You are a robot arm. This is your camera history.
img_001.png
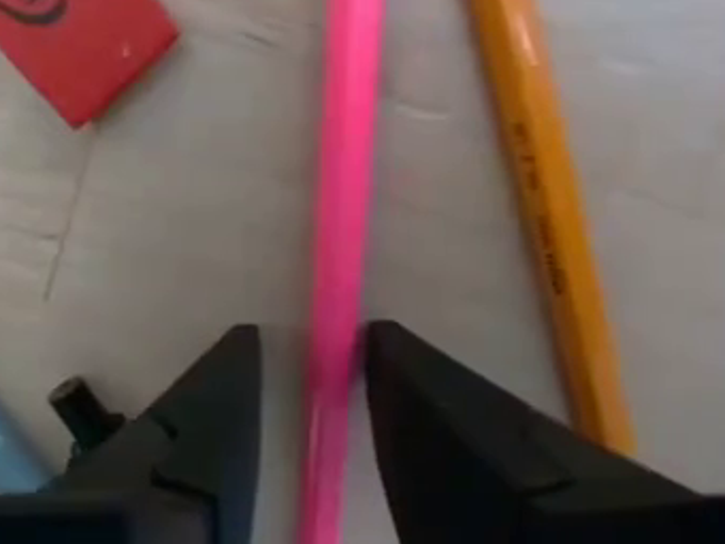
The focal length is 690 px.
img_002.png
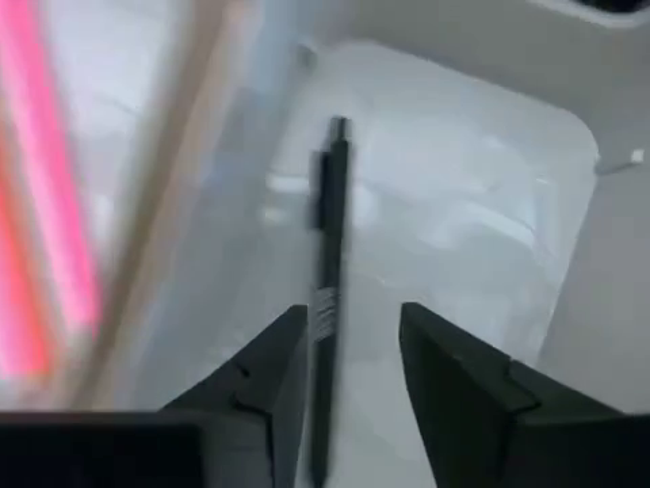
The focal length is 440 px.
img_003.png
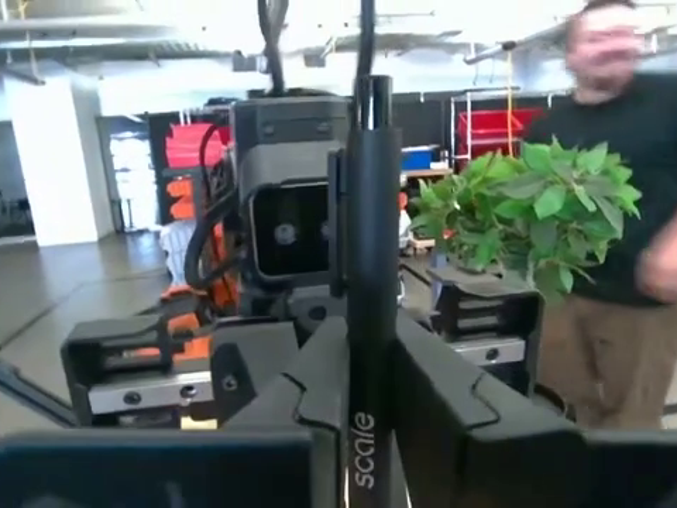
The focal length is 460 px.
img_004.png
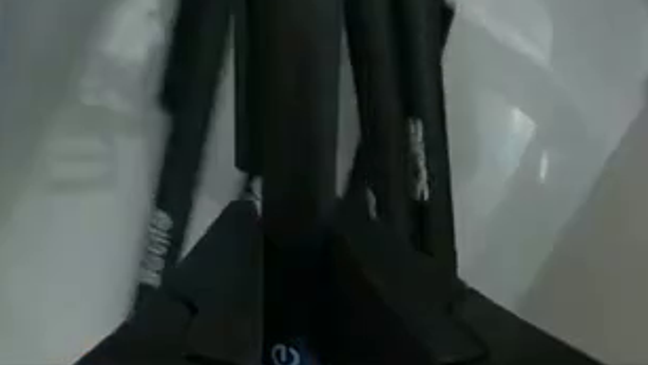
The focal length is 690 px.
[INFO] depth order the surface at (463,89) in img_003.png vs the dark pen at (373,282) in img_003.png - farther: The surface at (463,89) in img_003.png
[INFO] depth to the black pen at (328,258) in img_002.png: 17.4 cm
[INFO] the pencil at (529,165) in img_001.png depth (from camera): 9.6 cm
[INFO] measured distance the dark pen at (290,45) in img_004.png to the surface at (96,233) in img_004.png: 9.8 cm
